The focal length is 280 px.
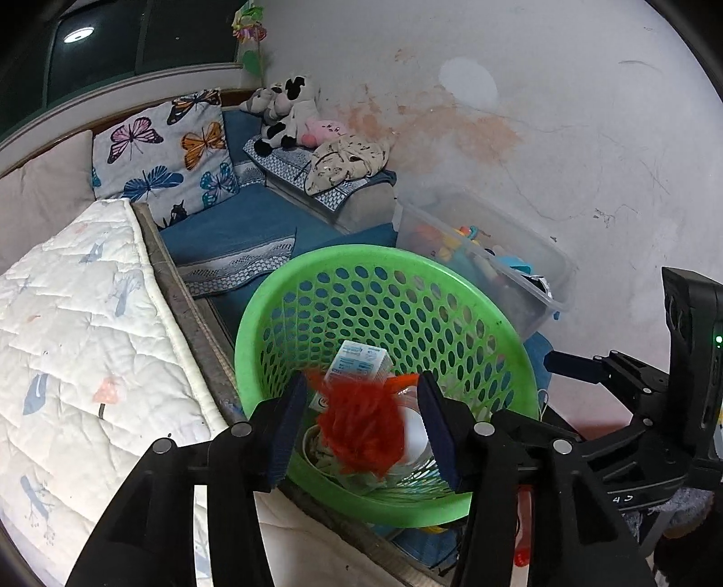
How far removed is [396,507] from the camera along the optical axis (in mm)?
132

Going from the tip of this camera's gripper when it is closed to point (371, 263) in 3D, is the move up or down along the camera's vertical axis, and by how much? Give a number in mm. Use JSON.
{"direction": "up", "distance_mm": 83}

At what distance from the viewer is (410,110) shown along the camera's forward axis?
2.441 ft

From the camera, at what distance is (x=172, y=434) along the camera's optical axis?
0.131 meters

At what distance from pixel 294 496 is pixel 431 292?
0.857 feet

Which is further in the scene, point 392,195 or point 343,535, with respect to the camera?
point 392,195

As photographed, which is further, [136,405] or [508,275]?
[508,275]

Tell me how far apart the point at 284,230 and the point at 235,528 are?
89.1 cm

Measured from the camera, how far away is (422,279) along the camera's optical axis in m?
0.318

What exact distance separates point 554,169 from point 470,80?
1.148ft

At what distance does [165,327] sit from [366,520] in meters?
0.204

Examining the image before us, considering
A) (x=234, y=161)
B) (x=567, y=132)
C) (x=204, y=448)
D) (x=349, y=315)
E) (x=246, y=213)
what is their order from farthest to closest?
1. (x=234, y=161)
2. (x=246, y=213)
3. (x=567, y=132)
4. (x=349, y=315)
5. (x=204, y=448)

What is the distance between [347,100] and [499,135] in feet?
2.027

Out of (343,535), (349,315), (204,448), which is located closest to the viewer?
(204,448)

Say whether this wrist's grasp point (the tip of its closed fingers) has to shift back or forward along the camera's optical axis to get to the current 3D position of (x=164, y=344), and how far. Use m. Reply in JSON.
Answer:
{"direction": "forward", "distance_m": 0.046}

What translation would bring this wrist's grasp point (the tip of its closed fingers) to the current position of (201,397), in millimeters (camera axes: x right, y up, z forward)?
(-106, -25, 27)

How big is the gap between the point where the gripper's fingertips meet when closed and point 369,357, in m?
0.216

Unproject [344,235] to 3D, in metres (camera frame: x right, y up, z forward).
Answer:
(-0.054, 0.236, 0.893)

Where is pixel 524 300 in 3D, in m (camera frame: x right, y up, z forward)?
(0.322, 0.013, 0.481)

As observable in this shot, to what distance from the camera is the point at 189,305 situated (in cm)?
22.4

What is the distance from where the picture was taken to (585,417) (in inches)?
28.27

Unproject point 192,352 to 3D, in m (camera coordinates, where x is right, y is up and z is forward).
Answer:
(-0.130, -0.035, 0.186)

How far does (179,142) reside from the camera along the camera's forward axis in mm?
709

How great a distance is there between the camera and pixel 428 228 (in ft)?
1.812

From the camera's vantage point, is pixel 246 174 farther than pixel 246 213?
Yes

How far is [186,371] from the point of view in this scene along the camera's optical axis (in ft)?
0.547

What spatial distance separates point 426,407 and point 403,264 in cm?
22.4
